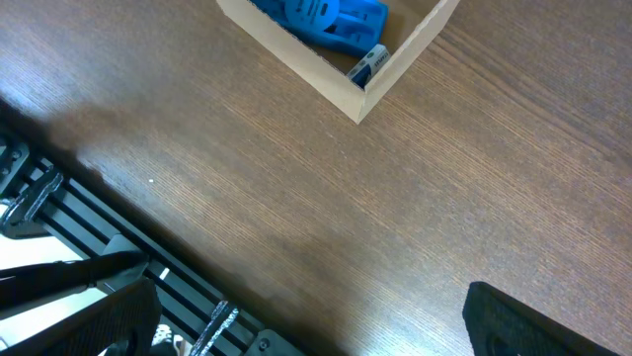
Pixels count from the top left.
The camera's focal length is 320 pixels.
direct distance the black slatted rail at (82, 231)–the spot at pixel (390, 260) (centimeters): 32
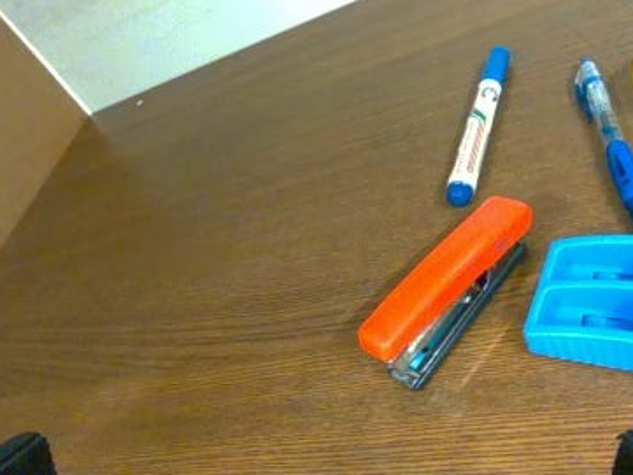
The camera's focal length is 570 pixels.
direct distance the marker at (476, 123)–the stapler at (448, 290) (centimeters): 14
